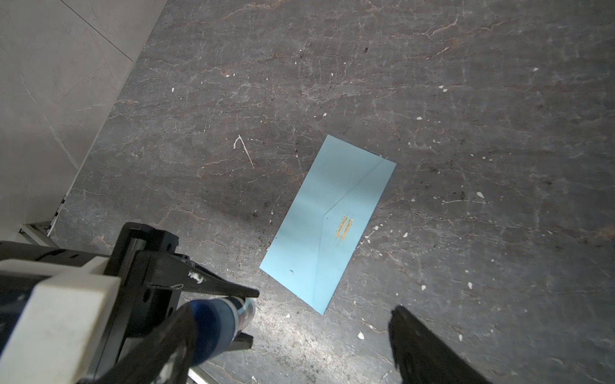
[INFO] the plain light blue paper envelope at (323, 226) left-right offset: Right 4 centimeters
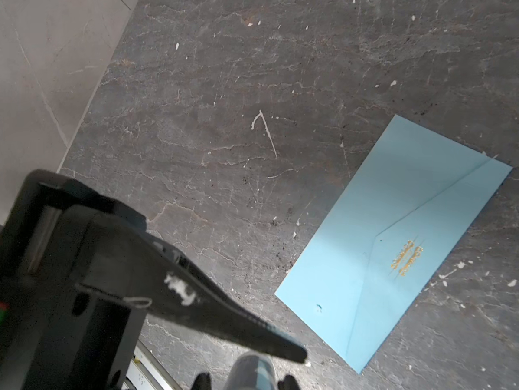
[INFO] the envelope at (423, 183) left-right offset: Right 17 centimeters
